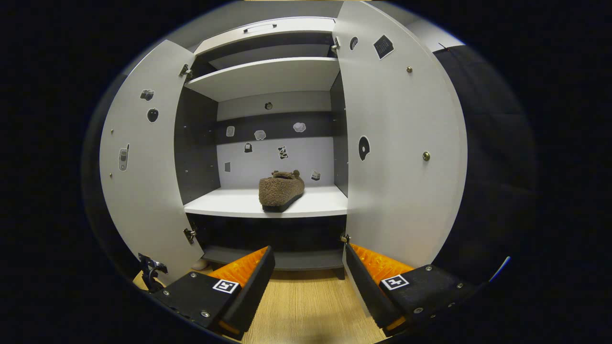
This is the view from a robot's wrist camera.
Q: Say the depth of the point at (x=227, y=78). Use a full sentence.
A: The estimated depth of the point at (x=227, y=78) from the camera is 35.7 cm.
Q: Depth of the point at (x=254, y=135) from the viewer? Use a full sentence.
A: The distance from the camera to the point at (x=254, y=135) is 58.9 cm.
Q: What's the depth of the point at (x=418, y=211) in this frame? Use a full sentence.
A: In camera coordinates, the point at (x=418, y=211) has a depth of 11.5 cm.
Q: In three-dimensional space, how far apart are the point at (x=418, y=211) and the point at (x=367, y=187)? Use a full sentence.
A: The distance separating the point at (x=418, y=211) and the point at (x=367, y=187) is roughly 12.5 cm.
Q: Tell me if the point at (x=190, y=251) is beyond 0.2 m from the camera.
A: yes
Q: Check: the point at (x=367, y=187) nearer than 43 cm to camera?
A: yes
